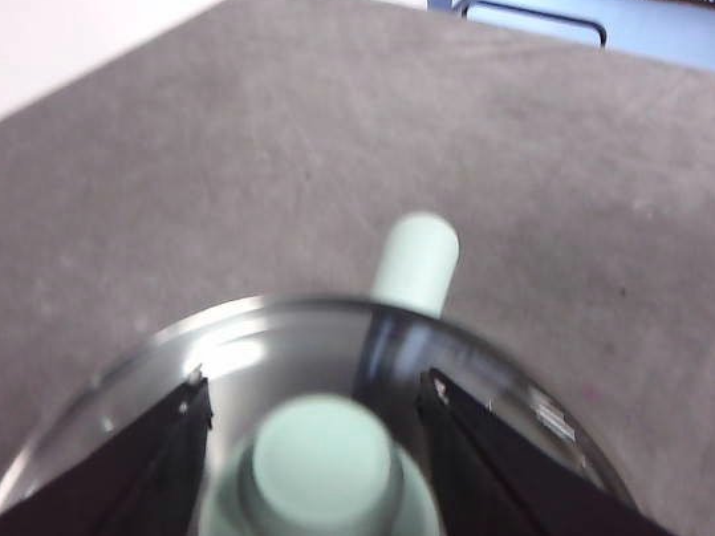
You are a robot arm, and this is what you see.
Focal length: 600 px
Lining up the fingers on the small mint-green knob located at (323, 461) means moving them 0.0 cm to the right and 0.6 cm down.
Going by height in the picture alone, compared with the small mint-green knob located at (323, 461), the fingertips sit higher.
